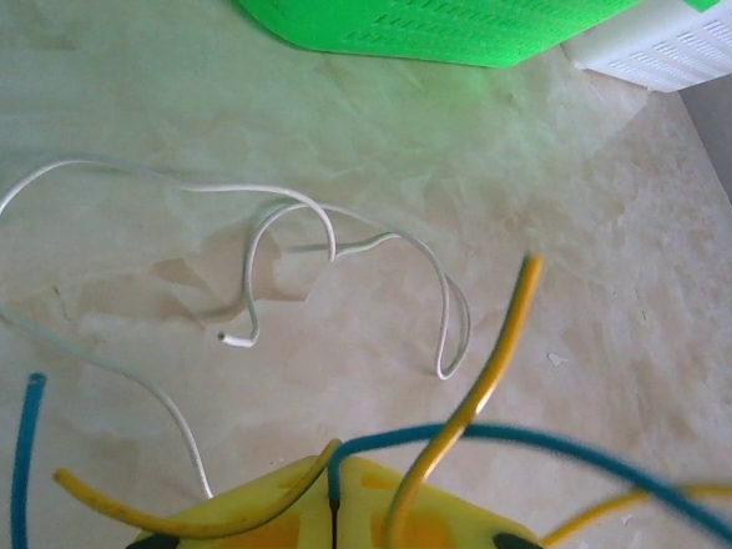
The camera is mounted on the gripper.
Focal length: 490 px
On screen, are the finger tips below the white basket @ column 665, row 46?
yes
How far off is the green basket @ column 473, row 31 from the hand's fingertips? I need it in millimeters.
192 mm
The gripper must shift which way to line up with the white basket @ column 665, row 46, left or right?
right
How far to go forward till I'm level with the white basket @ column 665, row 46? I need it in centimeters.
30.2 cm
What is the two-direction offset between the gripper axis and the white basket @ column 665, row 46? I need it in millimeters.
right: 222 mm / up: 84 mm
